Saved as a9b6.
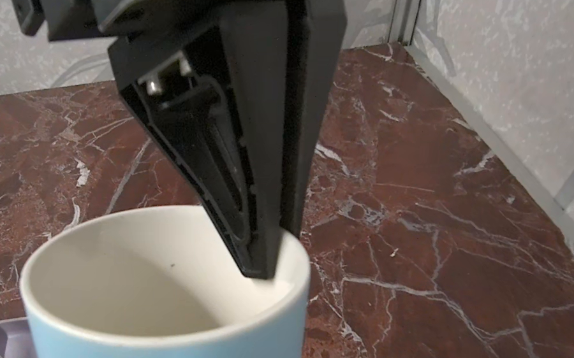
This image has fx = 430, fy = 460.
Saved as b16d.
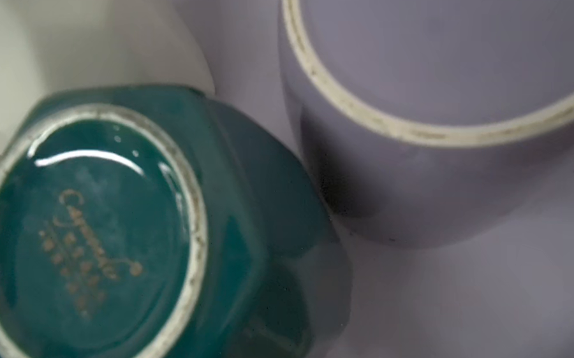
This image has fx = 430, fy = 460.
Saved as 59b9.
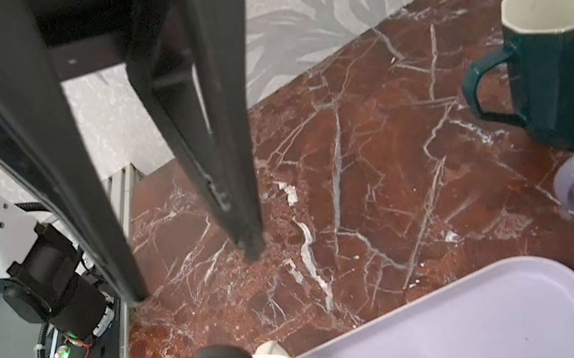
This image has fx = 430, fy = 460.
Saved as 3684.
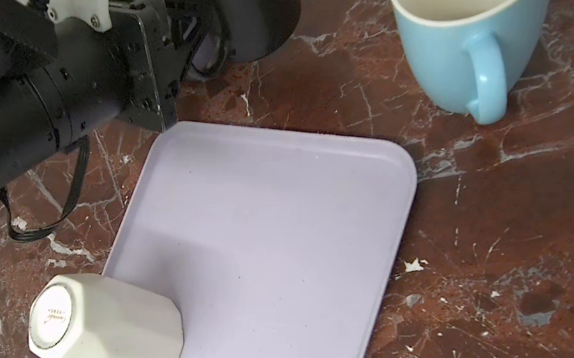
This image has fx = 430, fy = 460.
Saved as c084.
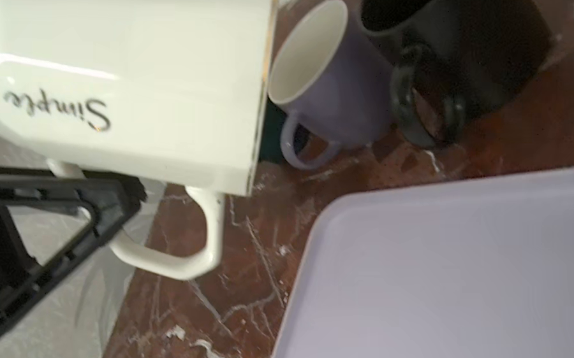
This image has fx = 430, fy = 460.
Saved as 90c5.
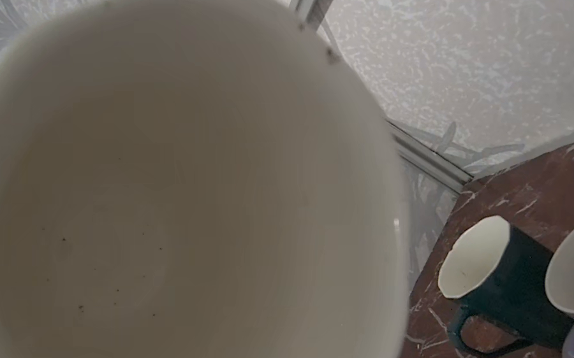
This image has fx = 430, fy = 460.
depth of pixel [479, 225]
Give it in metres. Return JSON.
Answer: {"answer_m": 0.457}
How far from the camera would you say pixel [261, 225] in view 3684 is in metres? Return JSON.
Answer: {"answer_m": 0.377}
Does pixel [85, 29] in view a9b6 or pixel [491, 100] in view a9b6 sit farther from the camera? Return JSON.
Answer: {"answer": "pixel [491, 100] in view a9b6"}
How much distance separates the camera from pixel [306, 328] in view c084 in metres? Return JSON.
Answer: {"answer_m": 0.351}
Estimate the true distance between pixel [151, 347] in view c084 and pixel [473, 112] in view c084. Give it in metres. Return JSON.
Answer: {"answer_m": 0.443}
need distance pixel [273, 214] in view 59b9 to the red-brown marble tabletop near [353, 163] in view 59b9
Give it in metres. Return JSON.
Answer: {"answer_m": 0.102}
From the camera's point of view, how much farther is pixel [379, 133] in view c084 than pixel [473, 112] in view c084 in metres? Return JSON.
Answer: {"answer_m": 0.067}
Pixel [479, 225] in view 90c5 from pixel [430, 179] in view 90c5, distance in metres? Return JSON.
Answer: {"answer_m": 0.424}
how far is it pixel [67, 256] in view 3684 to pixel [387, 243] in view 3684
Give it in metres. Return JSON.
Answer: {"answer_m": 0.356}
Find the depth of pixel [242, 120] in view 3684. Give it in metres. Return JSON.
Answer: {"answer_m": 0.438}
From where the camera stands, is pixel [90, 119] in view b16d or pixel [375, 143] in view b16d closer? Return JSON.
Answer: {"answer": "pixel [90, 119] in view b16d"}
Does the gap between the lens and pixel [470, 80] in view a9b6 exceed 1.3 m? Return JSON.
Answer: {"answer": false}
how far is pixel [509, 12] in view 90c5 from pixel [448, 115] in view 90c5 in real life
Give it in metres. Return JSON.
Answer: {"answer_m": 0.203}
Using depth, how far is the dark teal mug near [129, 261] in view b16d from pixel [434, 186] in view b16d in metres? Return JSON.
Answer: {"answer_m": 0.068}
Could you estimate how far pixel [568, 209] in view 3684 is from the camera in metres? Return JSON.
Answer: {"answer_m": 0.302}
